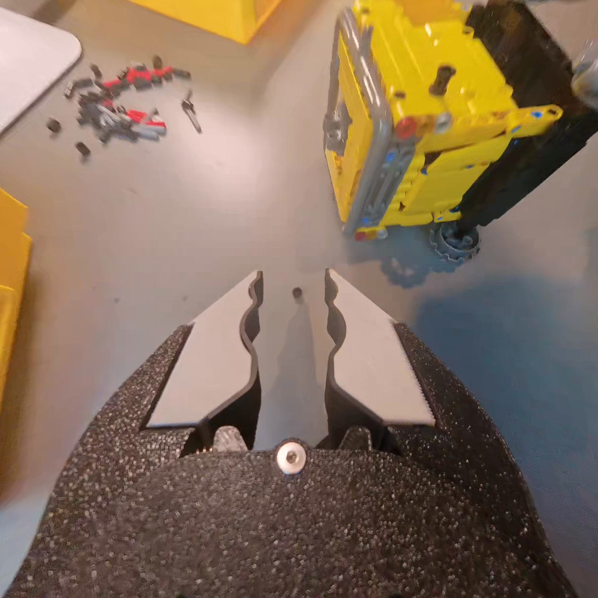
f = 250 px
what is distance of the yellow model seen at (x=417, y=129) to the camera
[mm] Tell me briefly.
The depth of the yellow model seen at (x=417, y=129) is 106 mm.

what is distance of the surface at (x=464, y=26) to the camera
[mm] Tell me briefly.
The depth of the surface at (x=464, y=26) is 140 mm.

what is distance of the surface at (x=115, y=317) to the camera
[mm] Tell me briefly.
The depth of the surface at (x=115, y=317) is 184 mm.

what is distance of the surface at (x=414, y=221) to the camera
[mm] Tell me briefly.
The depth of the surface at (x=414, y=221) is 177 mm.

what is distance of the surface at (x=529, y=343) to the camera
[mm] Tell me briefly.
The depth of the surface at (x=529, y=343) is 193 mm.

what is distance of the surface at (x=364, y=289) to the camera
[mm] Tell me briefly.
The depth of the surface at (x=364, y=289) is 200 mm.

